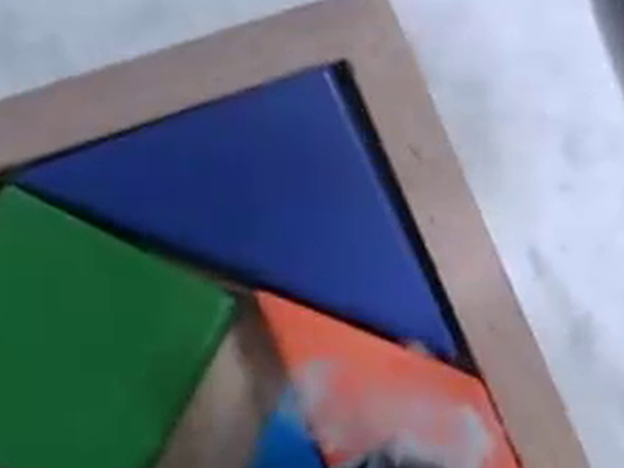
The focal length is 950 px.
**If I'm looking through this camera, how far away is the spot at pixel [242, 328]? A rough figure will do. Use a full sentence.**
From the look of it, the spot at pixel [242, 328] is 5 inches from the camera.

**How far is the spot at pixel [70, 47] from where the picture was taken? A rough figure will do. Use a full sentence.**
In this image, the depth of the spot at pixel [70, 47] is roughly 5 inches.

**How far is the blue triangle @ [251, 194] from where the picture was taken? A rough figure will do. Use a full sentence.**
The blue triangle @ [251, 194] lies at roughly 5 inches from the camera.

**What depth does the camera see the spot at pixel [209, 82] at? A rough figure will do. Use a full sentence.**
The spot at pixel [209, 82] is at a depth of 5 inches.

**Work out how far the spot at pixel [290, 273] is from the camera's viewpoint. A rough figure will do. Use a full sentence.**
The camera is separated from the spot at pixel [290, 273] by 5 inches.

